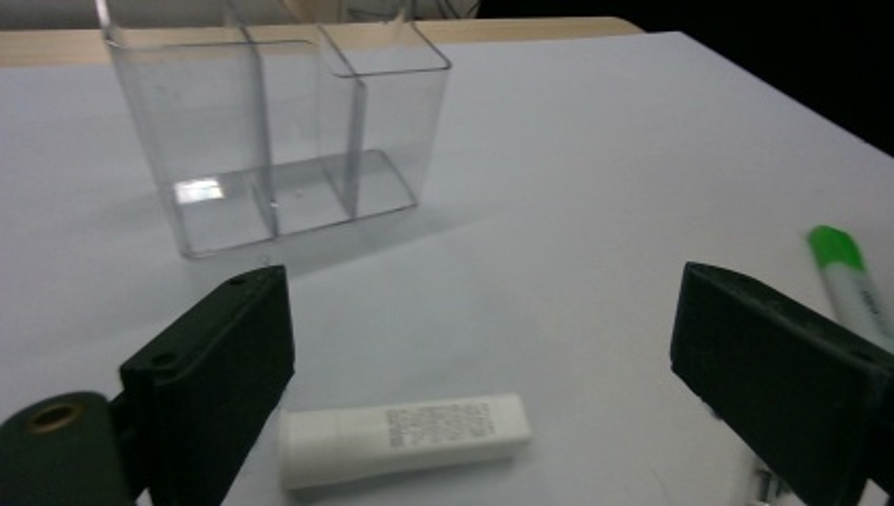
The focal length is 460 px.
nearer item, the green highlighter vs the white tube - The white tube.
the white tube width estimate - 2.2cm.
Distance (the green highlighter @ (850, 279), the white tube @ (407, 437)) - 29.7cm.
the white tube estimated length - 8.7cm.
